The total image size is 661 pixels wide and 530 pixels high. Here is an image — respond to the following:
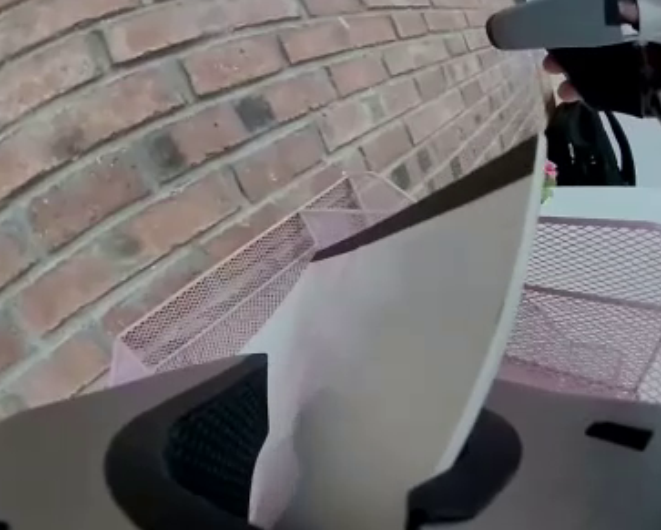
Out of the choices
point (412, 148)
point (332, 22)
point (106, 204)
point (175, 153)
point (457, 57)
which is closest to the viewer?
point (106, 204)

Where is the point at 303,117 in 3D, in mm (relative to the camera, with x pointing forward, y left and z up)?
(292, 32, 173)

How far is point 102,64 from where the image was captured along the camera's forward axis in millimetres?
157

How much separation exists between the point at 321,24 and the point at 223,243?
30.8 cm

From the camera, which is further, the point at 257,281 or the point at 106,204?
the point at 257,281

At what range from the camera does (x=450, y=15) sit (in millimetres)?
456

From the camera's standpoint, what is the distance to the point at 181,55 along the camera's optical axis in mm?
196

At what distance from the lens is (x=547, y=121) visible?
1076 millimetres

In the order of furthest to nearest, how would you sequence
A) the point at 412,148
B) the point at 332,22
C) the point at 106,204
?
the point at 412,148 → the point at 332,22 → the point at 106,204

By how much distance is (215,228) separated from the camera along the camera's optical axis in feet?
0.849

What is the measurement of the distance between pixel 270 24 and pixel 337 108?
5.26 inches

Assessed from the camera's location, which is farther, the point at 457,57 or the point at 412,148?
the point at 457,57

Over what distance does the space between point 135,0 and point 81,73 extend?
0.304 ft

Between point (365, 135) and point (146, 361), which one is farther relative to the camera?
point (365, 135)

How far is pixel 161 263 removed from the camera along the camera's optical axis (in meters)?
0.233

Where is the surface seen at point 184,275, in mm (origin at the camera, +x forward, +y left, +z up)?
(250, 141, -14)

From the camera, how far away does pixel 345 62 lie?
312 mm

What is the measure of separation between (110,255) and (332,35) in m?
0.372

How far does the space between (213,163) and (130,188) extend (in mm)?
83

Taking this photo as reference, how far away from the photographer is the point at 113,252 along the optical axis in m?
0.205

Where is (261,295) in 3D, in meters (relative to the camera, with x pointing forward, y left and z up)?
(0.299, 0.076, -0.035)

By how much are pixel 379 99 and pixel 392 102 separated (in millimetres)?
30

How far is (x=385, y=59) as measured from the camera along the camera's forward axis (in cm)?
35.4
